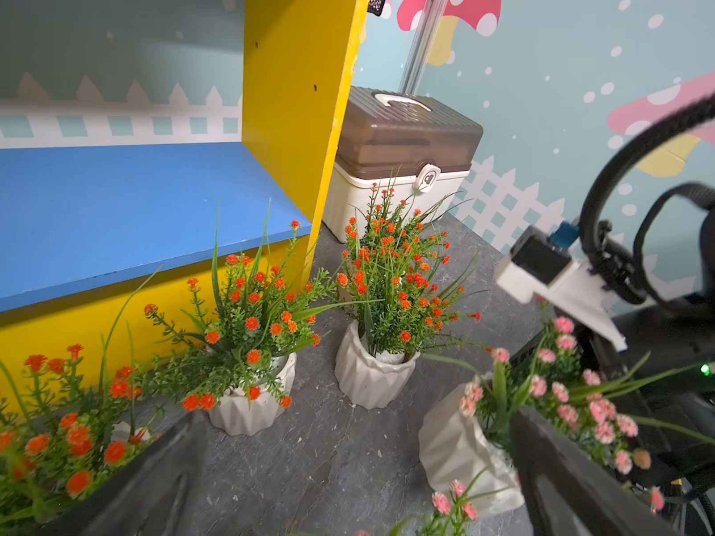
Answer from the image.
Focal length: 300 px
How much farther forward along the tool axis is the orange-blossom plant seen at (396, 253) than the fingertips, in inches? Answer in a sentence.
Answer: The remaining forward travel before the fingers are even with the orange-blossom plant seen at (396, 253) is 8.7 in.
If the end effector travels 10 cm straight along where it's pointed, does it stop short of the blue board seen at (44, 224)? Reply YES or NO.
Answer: YES
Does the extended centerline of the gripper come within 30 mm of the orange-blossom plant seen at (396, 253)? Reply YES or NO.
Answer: NO
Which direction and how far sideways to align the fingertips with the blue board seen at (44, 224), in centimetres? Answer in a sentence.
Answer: The side offset from the fingertips to the blue board seen at (44, 224) works out to 25.7 cm left.
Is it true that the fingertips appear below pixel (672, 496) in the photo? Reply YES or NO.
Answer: NO.
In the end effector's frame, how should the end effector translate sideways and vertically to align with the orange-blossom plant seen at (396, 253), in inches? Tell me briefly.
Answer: Move 1.6 in right and 1.9 in down.
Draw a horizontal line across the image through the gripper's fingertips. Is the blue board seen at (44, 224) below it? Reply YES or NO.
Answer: NO.
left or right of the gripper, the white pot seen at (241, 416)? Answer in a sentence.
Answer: Relative to the end effector, the white pot seen at (241, 416) falls on the left.
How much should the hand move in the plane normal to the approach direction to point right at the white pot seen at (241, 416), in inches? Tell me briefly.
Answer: Move 4.2 in left and 6.1 in down.
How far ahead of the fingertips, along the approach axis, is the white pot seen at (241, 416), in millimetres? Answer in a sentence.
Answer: The forward distance from the fingertips along the approach axis to the white pot seen at (241, 416) is 122 mm.
